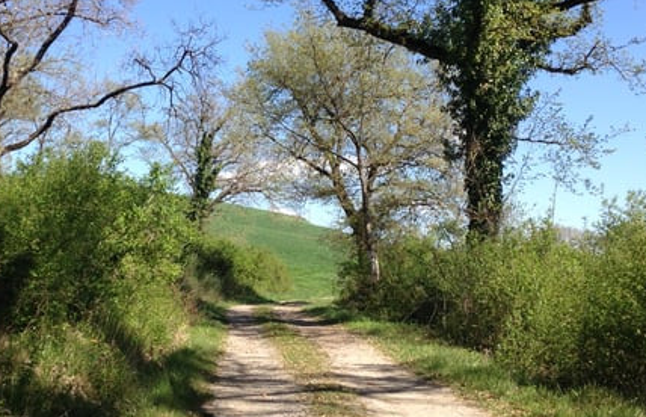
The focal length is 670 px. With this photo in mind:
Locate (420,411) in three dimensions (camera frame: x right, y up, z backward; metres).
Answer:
(1.31, -2.76, -9.32)

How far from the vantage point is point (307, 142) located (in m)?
28.9

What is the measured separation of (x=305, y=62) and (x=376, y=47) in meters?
3.04

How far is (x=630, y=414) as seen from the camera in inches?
312

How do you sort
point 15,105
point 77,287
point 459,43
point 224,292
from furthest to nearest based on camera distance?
point 224,292 → point 15,105 → point 459,43 → point 77,287

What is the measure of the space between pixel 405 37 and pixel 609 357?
11.3 meters

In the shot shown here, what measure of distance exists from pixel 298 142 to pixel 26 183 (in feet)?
65.0

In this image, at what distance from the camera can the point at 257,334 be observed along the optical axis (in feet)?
63.7

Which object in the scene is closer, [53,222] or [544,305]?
[53,222]

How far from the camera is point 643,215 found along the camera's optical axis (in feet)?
34.1

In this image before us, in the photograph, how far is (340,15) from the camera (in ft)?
60.5

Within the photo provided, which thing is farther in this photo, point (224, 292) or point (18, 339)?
point (224, 292)

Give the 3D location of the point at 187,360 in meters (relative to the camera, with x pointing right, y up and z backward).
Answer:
(-2.46, -2.75, -12.14)

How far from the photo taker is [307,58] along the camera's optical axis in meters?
27.3

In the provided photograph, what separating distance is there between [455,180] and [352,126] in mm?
5191

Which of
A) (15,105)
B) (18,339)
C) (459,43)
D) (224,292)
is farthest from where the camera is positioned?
(224,292)

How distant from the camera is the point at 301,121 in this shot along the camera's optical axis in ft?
93.0

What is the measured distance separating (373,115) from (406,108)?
4.61 feet

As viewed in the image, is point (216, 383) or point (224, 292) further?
point (224, 292)

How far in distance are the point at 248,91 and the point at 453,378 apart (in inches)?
810

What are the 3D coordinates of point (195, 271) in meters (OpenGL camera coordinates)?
(-5.37, -2.63, -28.10)

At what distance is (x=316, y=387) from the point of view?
11.0 metres

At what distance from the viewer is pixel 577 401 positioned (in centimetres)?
915
